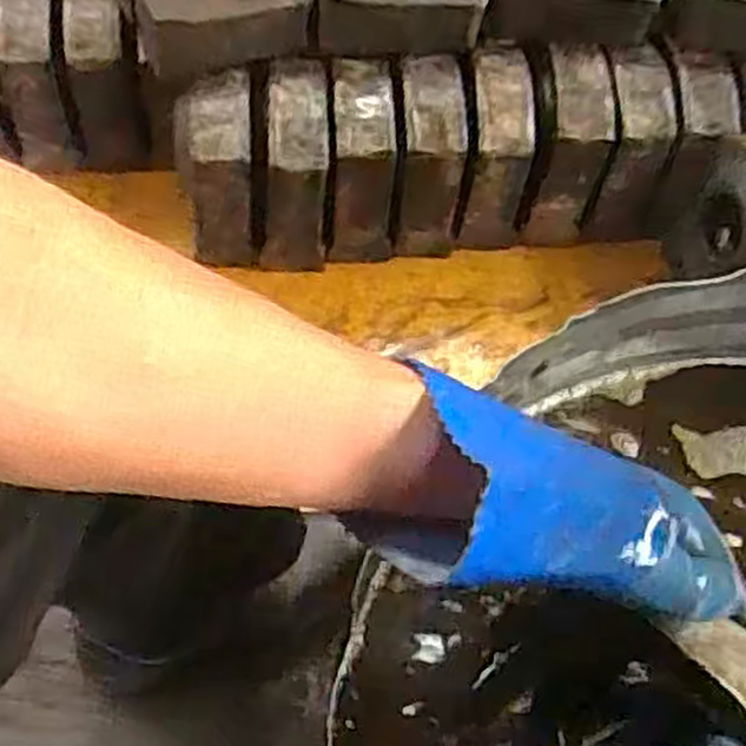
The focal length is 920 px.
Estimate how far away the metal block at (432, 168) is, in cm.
104.9
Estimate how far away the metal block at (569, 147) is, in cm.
105.2
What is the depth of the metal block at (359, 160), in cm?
101.1
